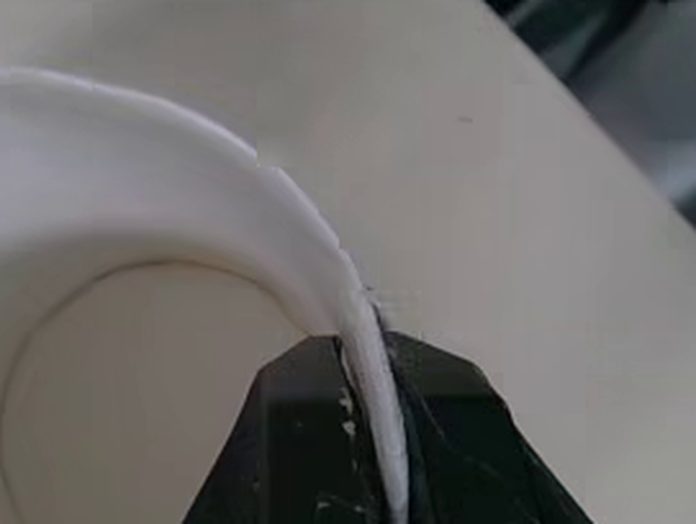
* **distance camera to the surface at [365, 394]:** 80 mm.
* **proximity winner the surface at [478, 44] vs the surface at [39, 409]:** The surface at [39, 409].
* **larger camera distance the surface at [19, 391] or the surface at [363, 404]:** The surface at [19, 391].
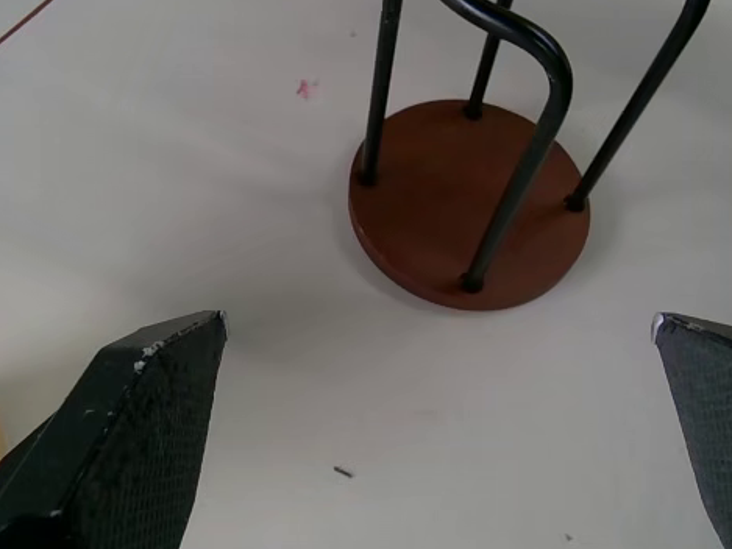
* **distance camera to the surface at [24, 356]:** 215 mm.
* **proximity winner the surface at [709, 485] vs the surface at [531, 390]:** The surface at [709, 485].
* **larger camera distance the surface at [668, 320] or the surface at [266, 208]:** The surface at [266, 208].
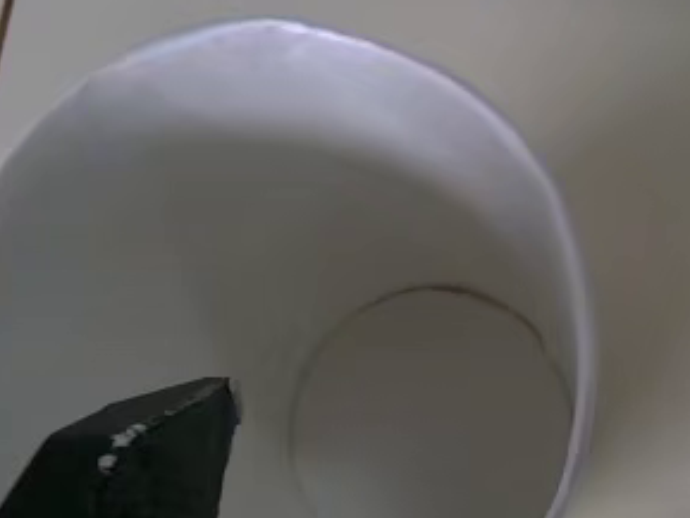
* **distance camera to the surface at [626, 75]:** 165 mm.
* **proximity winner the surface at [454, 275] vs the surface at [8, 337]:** The surface at [8, 337].
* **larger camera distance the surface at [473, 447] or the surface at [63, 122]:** The surface at [473, 447].
